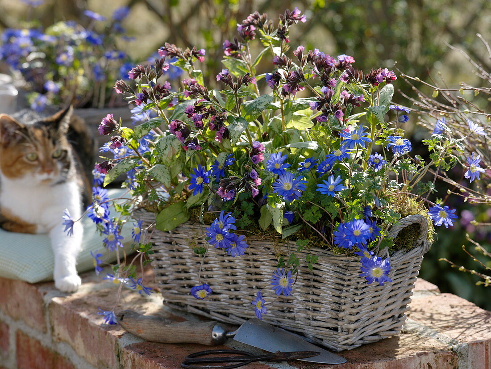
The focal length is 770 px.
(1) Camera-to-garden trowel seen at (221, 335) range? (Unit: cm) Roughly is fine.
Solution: 97 cm.
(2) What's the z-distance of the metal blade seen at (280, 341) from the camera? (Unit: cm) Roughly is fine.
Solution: 93 cm.
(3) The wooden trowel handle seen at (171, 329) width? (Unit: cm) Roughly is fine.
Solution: 3 cm.
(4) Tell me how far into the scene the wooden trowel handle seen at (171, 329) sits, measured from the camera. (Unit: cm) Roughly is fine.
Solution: 98 cm.
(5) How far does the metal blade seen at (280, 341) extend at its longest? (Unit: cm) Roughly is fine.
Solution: 14 cm.
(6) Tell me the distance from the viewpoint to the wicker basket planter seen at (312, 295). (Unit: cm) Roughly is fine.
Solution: 93 cm.
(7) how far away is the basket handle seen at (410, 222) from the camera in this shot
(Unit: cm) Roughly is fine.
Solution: 90 cm.
